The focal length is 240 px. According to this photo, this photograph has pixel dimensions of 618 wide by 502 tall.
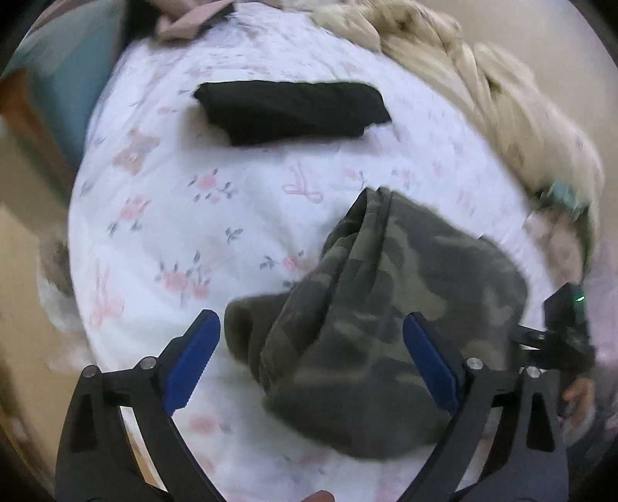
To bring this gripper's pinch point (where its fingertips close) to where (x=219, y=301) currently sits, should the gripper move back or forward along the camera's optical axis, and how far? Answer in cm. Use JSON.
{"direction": "forward", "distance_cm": 6.4}

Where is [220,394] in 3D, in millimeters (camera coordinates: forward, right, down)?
(160, -75, 121)

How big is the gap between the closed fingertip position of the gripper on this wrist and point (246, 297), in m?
0.085

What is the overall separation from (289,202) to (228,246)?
3.30 inches

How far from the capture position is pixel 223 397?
0.523 ft

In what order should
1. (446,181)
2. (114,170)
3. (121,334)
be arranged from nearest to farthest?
(121,334) → (114,170) → (446,181)

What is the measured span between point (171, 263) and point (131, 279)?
0.145 ft

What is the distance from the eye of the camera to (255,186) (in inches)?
9.97

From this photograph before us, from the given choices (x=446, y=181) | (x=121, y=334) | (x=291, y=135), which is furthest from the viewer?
(x=446, y=181)

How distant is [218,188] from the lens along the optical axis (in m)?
0.239

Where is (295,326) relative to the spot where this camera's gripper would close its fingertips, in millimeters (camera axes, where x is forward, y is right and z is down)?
(16, -9, 15)

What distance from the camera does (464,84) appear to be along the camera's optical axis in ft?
1.753

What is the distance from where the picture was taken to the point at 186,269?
196mm

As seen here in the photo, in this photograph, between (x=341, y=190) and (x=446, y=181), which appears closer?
(x=341, y=190)

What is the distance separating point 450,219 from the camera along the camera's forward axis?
13.12 inches

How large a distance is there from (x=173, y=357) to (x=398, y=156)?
391 millimetres

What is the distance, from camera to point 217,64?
13.44 inches

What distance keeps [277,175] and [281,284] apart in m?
0.130

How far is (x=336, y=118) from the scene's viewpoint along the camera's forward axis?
0.968 feet

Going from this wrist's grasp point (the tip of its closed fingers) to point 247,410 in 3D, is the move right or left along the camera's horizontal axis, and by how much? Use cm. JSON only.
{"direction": "left", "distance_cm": 5.2}

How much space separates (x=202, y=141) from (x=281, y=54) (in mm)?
373

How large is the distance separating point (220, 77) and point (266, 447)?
516 millimetres

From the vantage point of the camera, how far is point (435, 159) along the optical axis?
385 millimetres

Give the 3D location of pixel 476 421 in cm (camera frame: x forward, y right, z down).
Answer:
(4.1, 4.6, 4.8)

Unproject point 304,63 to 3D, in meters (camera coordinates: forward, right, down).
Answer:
(0.422, -0.013, -0.422)

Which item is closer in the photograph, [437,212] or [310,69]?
[437,212]

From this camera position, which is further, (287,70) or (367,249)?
(287,70)
